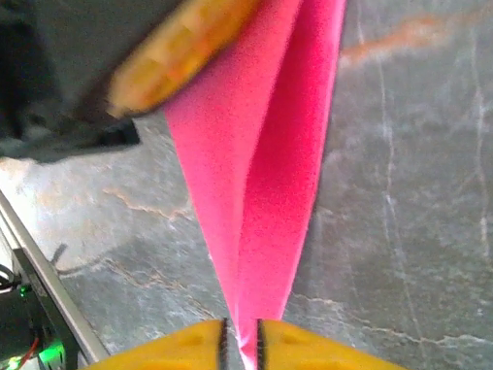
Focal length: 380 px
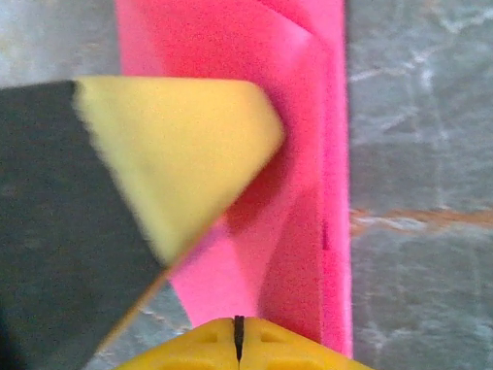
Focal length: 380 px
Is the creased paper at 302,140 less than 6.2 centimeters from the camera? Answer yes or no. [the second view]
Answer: No.
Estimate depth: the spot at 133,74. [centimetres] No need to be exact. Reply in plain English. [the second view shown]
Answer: The camera is 13 centimeters from the spot at 133,74.
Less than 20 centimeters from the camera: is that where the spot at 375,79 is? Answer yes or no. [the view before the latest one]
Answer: Yes.
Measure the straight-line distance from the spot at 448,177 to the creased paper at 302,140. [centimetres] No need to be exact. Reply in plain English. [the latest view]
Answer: Somewhere around 3 centimeters.
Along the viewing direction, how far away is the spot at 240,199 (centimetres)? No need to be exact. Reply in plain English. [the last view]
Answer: Approximately 10 centimeters.
